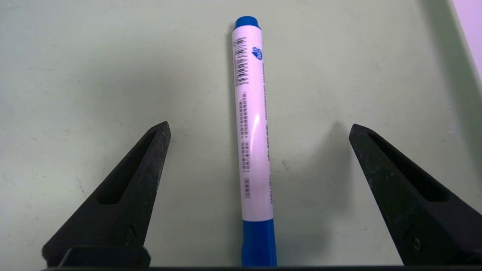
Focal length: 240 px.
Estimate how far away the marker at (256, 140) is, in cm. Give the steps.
Real size ~ 1.6 cm
Edge pixels: (237, 142), (268, 140)
Size in pixels = sqrt((268 - 237)**2 + (142 - 140)**2) = 31 px
Distance = focal length * real size / size in pixels = 240 * 1.6 / 31 = 12.4 cm
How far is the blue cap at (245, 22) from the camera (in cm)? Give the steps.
Real size ~ 1.2 cm
Edge pixels: (235, 22), (257, 22)
Size in pixels = 257 - 235 = 22 px
Distance = focal length * real size / size in pixels = 240 * 1.2 / 22 = 13.1 cm
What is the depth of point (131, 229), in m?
0.077
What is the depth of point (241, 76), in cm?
12.6
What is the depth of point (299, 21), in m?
0.143
